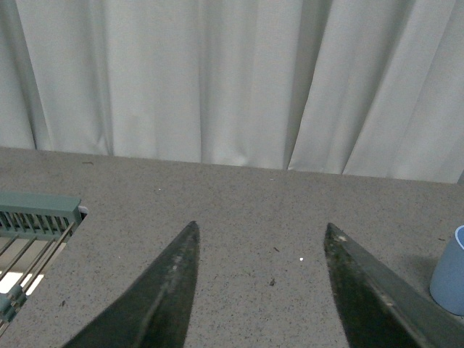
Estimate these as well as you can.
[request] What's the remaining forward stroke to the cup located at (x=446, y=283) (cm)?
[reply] 17.8 cm
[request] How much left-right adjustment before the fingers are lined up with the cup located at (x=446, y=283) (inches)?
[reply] Right by 10.8 in
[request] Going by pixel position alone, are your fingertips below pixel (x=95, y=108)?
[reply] Yes
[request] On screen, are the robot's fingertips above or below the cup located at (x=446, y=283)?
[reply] Above
